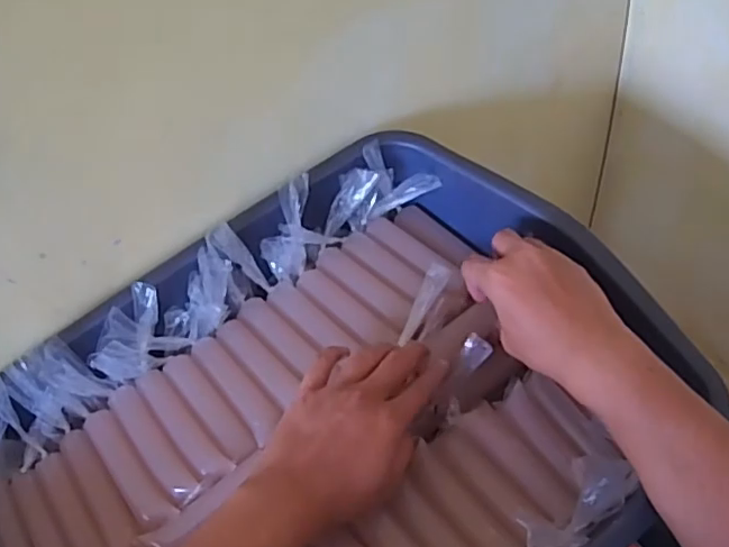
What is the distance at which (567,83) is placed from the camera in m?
0.756

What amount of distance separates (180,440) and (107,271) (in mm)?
133

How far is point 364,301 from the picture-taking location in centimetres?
53.4

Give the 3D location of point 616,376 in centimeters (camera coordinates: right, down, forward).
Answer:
(14.9, 5.6, 38.4)

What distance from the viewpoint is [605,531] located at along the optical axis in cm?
35.8

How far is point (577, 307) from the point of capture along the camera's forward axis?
1.365 feet

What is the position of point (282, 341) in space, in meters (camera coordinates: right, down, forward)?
(-0.062, 0.051, 0.520)

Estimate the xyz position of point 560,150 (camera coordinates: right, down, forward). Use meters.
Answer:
(0.250, -0.162, 0.852)

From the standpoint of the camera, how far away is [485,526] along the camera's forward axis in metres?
0.417

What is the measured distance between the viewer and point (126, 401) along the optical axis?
19.11 inches

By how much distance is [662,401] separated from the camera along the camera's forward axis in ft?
1.202

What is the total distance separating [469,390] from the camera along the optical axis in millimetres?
484

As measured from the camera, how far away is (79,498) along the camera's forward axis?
0.435m

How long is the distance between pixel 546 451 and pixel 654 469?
0.105m
